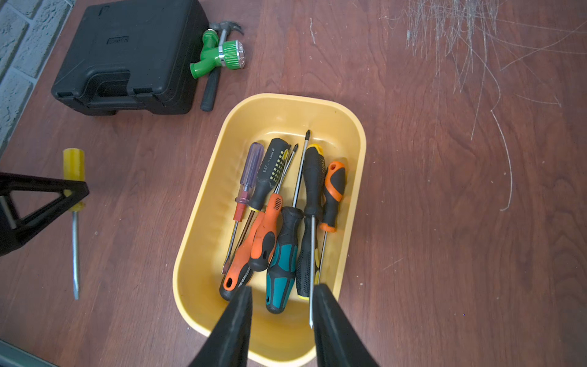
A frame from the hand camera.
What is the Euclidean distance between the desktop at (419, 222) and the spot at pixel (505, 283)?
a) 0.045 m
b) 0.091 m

b

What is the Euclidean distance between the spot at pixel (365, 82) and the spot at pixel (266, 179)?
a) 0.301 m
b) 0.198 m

b

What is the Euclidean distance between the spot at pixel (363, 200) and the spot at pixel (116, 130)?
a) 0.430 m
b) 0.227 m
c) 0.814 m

a

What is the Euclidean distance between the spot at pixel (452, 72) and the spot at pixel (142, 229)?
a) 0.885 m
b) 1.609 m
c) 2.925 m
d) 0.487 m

d

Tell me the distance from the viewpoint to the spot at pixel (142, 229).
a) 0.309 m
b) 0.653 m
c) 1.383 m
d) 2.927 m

a

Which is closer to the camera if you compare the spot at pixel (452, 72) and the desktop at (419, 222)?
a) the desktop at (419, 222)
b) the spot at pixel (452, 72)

a

